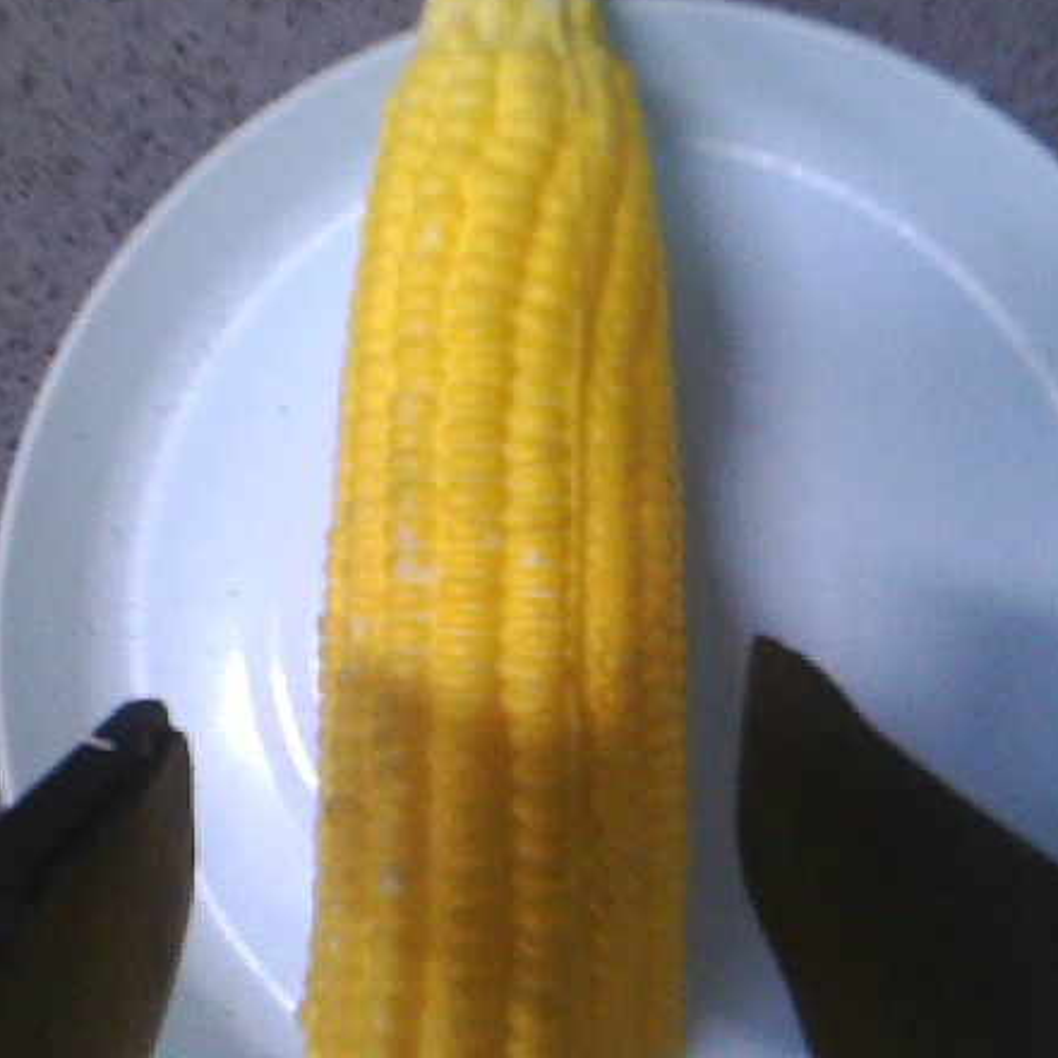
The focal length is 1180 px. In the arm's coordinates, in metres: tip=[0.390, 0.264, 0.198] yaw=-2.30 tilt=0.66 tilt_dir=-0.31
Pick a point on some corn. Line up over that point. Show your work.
Corn: at (500, 819)
Going straight down, the gripper lands at: (524, 773)
Gap right in the image ≈ -0.002 m
Gap up in the image ≈ -0.005 m
Image right, in the arm's axes = (cos(yaw), sin(yaw)) = (cos(-2.30), sin(-2.30)) = (-0.666, -0.746)
Image up, in the arm's axes = (-sin(yaw), cos(yaw)) = (0.746, -0.666)
Move = gap right * image right + gap up * image up = -0.002 * (-0.666, -0.746) + (-0.005) * (0.746, -0.666) = (-0.002, 0.005) m
New position = tip + move = (0.390, 0.264) + (-0.002, 0.005) = (0.388, 0.269) m
Distance to move = sqrt((-0.002)^2 + 0.005^2) = 0.005 m
Lined up before moving (within 0.02 m)? 0.005 < 0.02, so yes
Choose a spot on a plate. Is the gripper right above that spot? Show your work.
Plate: at (953, 409)
Going straight down, the gripper lands at: (524, 773)
Gap right in the image ≈ 0.053 m
Gap up in the image ≈ 0.049 m
Image right, in the arm's axes = (cos(yaw), sin(yaw)) = (cos(-2.30), sin(-2.30)) = (-0.666, -0.746)
Image up, in the arm's axes = (-sin(yaw), cos(yaw)) = (0.746, -0.666)
Move = gap right * image right + gap up * image up = 0.053 * (-0.666, -0.746) + 0.049 * (0.746, -0.666) = (0.001, -0.072) m
New position = tip + move = (0.390, 0.264) + (0.001, -0.072) = (0.391, 0.192) m
Distance to move = sqrt(0.001^2 + (-0.072)^2) = 0.072 m
Lined up (within 0.02 m)? 0.072 >= 0.02, so no
